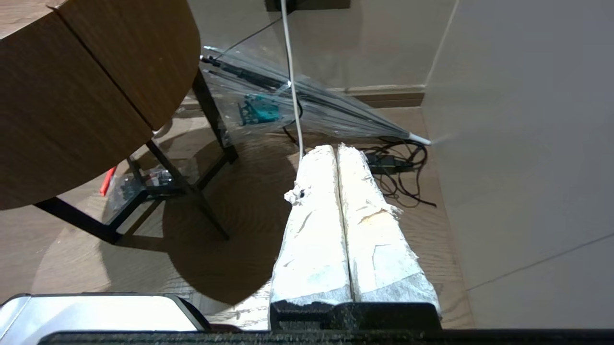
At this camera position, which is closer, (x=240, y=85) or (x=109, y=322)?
(x=109, y=322)

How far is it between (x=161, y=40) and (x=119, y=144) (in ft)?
0.383

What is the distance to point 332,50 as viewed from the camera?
72.7cm

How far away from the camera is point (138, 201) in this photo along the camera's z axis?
2.457ft

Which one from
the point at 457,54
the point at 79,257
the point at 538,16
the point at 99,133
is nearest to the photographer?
the point at 99,133

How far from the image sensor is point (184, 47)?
0.361 metres

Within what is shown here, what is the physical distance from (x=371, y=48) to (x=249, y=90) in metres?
0.306

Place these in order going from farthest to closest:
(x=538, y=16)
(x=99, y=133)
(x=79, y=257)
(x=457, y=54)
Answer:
(x=79, y=257)
(x=457, y=54)
(x=538, y=16)
(x=99, y=133)

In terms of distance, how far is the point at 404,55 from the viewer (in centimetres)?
74.1

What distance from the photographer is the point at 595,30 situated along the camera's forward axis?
315 millimetres

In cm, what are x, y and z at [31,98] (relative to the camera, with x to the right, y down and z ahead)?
(-21.4, -6.0, 23.7)

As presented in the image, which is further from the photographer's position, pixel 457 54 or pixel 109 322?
pixel 457 54

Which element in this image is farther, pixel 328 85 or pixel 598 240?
pixel 328 85

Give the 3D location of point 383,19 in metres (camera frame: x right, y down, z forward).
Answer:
(0.163, -0.334, 0.653)

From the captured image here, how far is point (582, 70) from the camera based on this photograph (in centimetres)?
33.0

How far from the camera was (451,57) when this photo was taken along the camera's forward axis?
2.161 feet

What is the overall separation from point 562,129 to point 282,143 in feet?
2.008

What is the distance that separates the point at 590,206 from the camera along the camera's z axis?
1.076ft

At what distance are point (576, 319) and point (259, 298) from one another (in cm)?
52.3

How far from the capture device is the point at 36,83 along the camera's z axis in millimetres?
234

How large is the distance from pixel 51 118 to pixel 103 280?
0.584 metres

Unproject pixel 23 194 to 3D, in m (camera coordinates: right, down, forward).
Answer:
(-0.275, 0.018, 0.297)

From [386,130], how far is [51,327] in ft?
2.453
